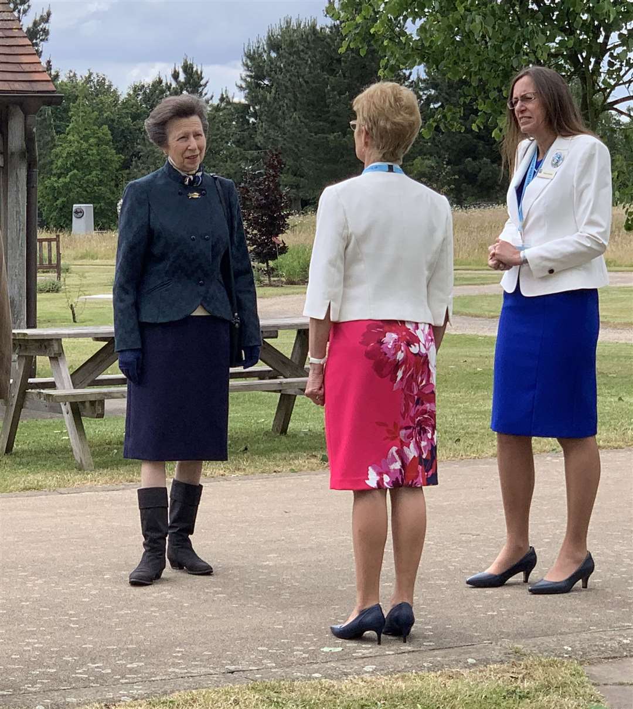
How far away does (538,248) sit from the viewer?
16.4 ft

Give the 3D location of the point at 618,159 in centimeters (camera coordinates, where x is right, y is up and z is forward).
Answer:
(371, 239, 1605)

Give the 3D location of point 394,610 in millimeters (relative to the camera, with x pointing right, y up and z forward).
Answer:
(267, -876, 4465)

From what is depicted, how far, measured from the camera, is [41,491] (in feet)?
24.6

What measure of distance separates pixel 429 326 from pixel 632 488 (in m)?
3.23

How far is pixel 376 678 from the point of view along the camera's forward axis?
3982mm

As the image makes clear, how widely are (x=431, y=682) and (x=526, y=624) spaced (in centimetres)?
85

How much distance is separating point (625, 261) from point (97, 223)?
152ft

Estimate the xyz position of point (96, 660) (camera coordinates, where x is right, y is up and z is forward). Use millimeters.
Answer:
(-706, -982, 4191)

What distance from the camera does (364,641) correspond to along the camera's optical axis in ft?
14.6

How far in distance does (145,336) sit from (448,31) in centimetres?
1069

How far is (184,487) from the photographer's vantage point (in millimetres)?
5555

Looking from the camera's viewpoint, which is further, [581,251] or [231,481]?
[231,481]

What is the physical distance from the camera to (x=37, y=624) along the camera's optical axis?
4.63 meters

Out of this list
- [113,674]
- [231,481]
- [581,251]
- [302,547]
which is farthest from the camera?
[231,481]

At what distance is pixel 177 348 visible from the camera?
5.36 m

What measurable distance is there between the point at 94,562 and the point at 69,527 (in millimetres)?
812

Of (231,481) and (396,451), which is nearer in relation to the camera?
(396,451)

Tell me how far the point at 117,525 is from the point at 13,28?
8689mm

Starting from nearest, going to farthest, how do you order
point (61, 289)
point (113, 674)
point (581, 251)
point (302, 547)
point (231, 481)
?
point (113, 674) → point (581, 251) → point (302, 547) → point (231, 481) → point (61, 289)

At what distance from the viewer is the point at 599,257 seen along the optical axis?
16.9 feet

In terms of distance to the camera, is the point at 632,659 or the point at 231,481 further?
the point at 231,481

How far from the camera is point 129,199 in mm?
5344
